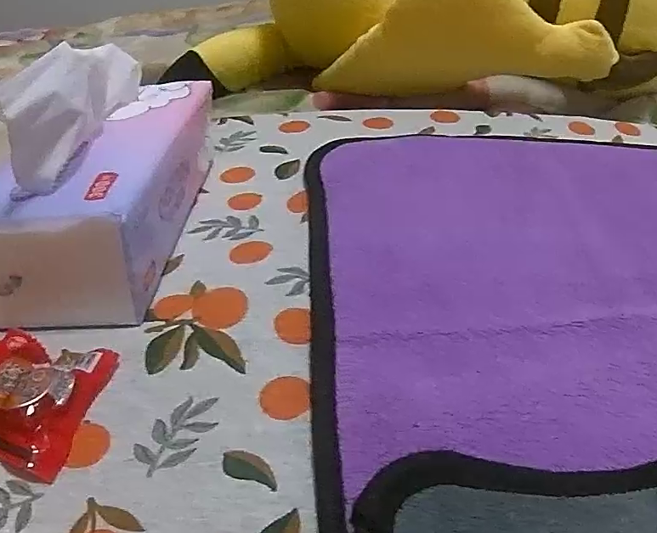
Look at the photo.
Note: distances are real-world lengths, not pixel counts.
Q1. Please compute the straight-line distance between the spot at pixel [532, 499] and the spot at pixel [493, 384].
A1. 0.066 m

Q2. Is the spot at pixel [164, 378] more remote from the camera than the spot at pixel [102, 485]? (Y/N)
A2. Y

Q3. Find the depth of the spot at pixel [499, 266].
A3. 0.284 m

